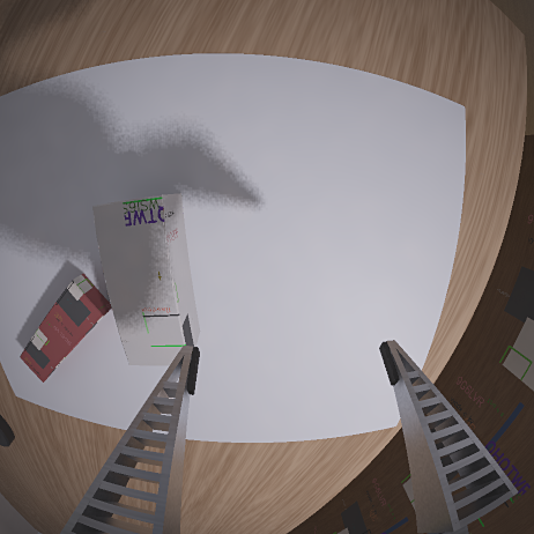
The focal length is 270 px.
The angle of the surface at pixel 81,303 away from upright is 89°.
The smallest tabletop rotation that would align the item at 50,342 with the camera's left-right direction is 39°.
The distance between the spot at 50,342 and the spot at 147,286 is 5.0 inches.
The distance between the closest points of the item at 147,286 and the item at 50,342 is 0.9 inches.
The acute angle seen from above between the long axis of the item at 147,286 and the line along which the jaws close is 86°.
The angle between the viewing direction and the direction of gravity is 17°.
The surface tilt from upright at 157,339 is 90°.
